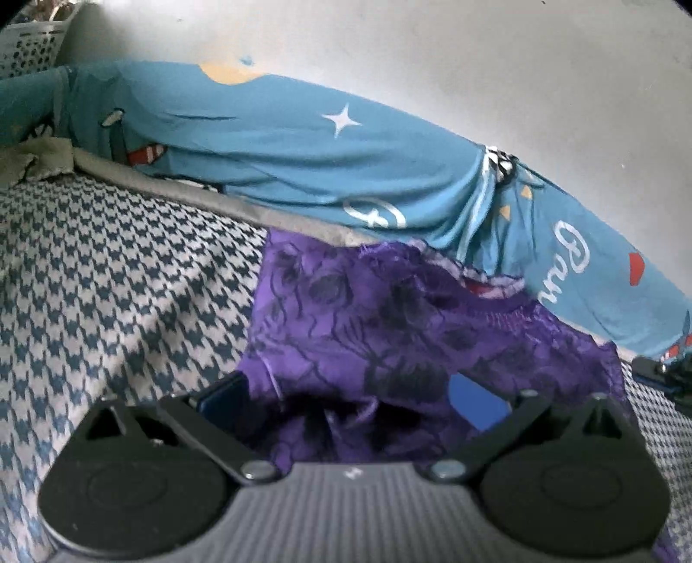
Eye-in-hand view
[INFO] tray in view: No
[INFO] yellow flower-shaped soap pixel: Not found
[INFO] the pale wall at (476,52) depth value: 342mm
[INFO] can see the blue printed sheet: Yes
[INFO] houndstooth bed cover (x, y): (108,282)
